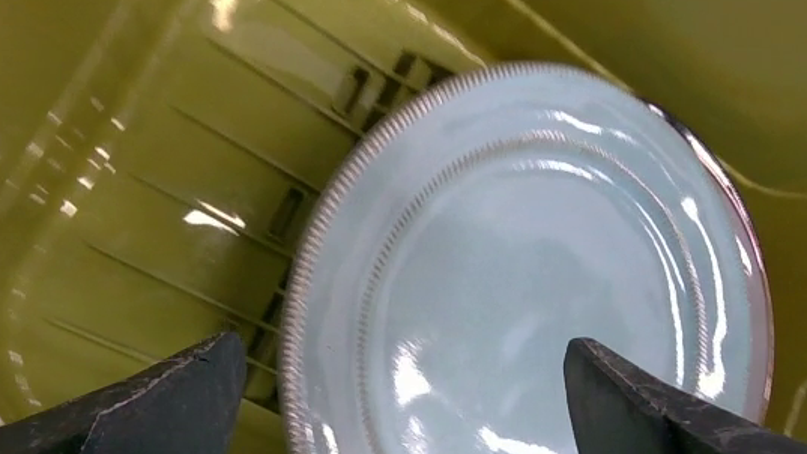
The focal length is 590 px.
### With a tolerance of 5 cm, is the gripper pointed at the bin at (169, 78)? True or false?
false

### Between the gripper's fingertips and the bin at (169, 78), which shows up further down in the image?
the gripper's fingertips

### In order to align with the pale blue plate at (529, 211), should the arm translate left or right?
right

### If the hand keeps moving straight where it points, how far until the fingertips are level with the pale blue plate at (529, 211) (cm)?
9.8 cm

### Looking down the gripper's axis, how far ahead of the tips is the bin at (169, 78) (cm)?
12.3 cm

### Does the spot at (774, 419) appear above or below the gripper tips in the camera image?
below

